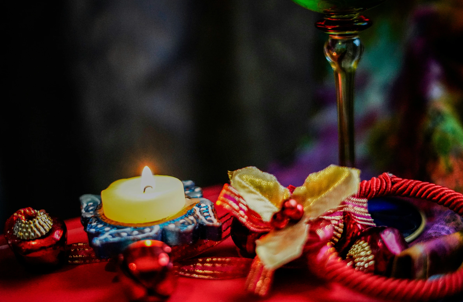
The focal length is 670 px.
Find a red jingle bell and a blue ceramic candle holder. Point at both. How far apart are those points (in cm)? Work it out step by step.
Red jingle bell: pixel (36, 237), depth ≈ 30.3 cm
Blue ceramic candle holder: pixel (159, 230), depth ≈ 29.6 cm
Gap in the image plane ≈ 5.6 cm
Depth gap = 30.3 − 29.6 = 0.7 cm
Total distance = √(gap in the image plane² + depth gap²) = √(5.6² + 0.7²) = 5.6 cm
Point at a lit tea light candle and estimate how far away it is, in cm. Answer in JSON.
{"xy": [143, 199], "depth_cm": 30.2}
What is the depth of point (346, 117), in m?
0.37
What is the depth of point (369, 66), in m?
0.45
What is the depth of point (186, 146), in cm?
44.7
